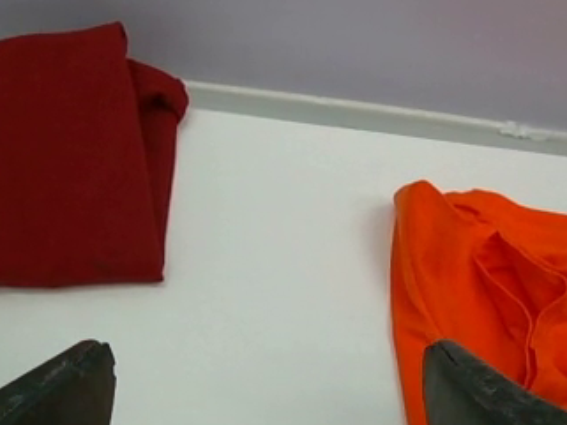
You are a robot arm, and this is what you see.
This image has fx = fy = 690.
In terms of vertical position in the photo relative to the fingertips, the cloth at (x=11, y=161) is further up.
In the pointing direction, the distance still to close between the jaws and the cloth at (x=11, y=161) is 29.1 centimeters.
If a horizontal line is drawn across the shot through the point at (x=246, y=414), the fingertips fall above it.
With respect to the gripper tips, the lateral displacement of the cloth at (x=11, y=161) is 19.5 centimeters left.
